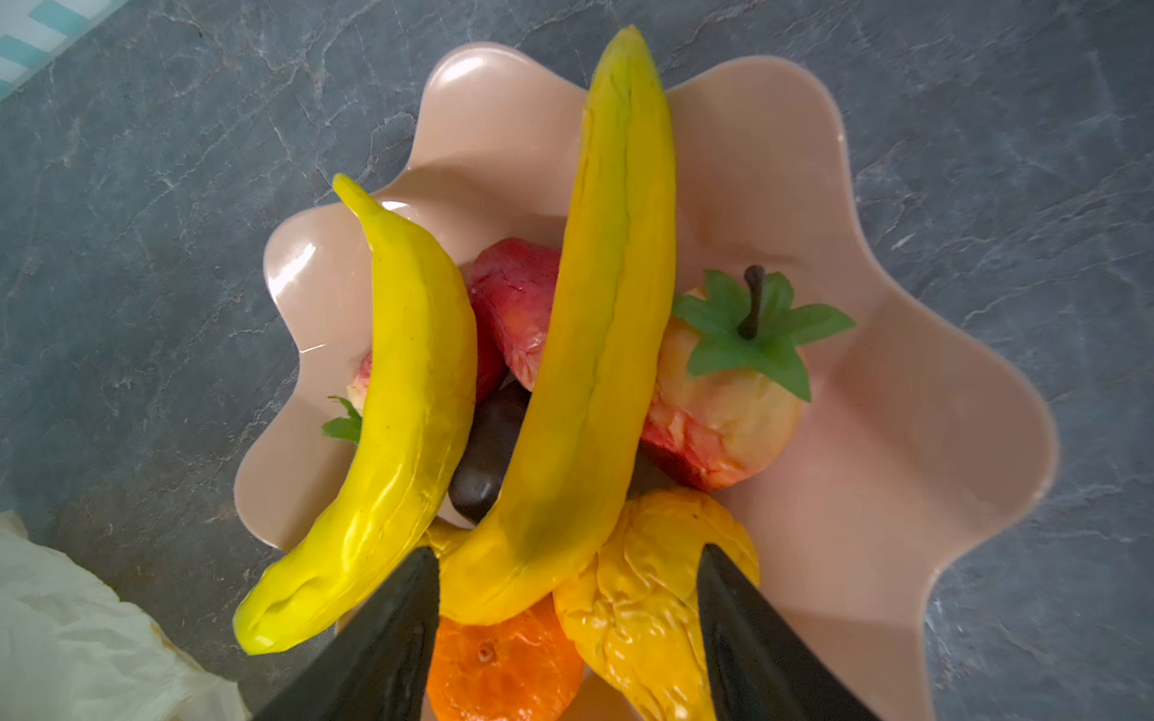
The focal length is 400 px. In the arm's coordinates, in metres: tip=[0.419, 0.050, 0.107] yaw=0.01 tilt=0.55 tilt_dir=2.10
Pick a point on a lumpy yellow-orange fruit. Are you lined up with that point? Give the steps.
Lumpy yellow-orange fruit: pixel (650, 593)
Spot straight below the gripper: (587, 547)
Offset right in the image ≈ 0.016 m
Offset up in the image ≈ -0.013 m
Image right, in the arm's axes = (cos(yaw), sin(yaw)) = (cos(0.01), sin(0.01)) = (1.000, 0.010)
Image up, in the arm's axes = (-sin(yaw), cos(yaw)) = (-0.010, 1.000)
Move = offset right × image right + offset up × image up = 0.016 × (1.000, 0.010) + (-0.013) × (-0.010, 1.000) = (0.016, -0.013) m
Goal = tip + move = (0.419, 0.050) + (0.016, -0.013) = (0.435, 0.037) m
Length of the move = √(0.016² + (-0.013)²) = 0.021 m
Lined up (within 0.02 m)? 0.021 ≥ 0.02, so no
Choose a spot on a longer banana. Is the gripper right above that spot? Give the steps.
Longer banana: pixel (600, 374)
Spot straight below the gripper: (587, 547)
Offset right in the image ≈ 0.004 m
Offset up in the image ≈ 0.045 m
Image right, in the arm's axes = (cos(yaw), sin(yaw)) = (cos(0.01), sin(0.01)) = (1.000, 0.010)
Image up, in the arm's axes = (-sin(yaw), cos(yaw)) = (-0.010, 1.000)
Move = offset right × image right + offset up × image up = 0.004 × (1.000, 0.010) + 0.045 × (-0.010, 1.000) = (0.004, 0.045) m
Goal = tip + move = (0.419, 0.050) + (0.004, 0.045) = (0.423, 0.095) m
Length of the move = √(0.004² + 0.045²) = 0.045 m
Lined up (within 0.02 m)? 0.045 ≥ 0.02, so no
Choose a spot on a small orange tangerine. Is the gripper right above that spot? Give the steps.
Small orange tangerine: pixel (499, 661)
Spot straight below the gripper: (587, 547)
Offset right in the image ≈ -0.035 m
Offset up in the image ≈ -0.049 m
Image right, in the arm's axes = (cos(yaw), sin(yaw)) = (cos(0.01), sin(0.01)) = (1.000, 0.010)
Image up, in the arm's axes = (-sin(yaw), cos(yaw)) = (-0.010, 1.000)
Move = offset right × image right + offset up × image up = -0.035 × (1.000, 0.010) + (-0.049) × (-0.010, 1.000) = (-0.035, -0.049) m
Goal = tip + move = (0.419, 0.050) + (-0.035, -0.049) = (0.384, 0.001) m
Length of the move = √((-0.035)² + (-0.049)²) = 0.060 m
Lined up (within 0.02 m)? 0.060 ≥ 0.02, so no
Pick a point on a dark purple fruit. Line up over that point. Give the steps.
Dark purple fruit: pixel (487, 455)
Spot straight below the gripper: (587, 547)
Offset right in the image ≈ -0.044 m
Offset up in the image ≈ 0.015 m
Image right, in the arm's axes = (cos(yaw), sin(yaw)) = (cos(0.01), sin(0.01)) = (1.000, 0.010)
Image up, in the arm's axes = (-sin(yaw), cos(yaw)) = (-0.010, 1.000)
Move = offset right × image right + offset up × image up = -0.044 × (1.000, 0.010) + 0.015 × (-0.010, 1.000) = (-0.044, 0.015) m
Goal = tip + move = (0.419, 0.050) + (-0.044, 0.015) = (0.375, 0.065) m
Length of the move = √((-0.044)² + 0.015²) = 0.046 m
Lined up to begin with (within 0.02 m)? 0.046 ≥ 0.02, so no
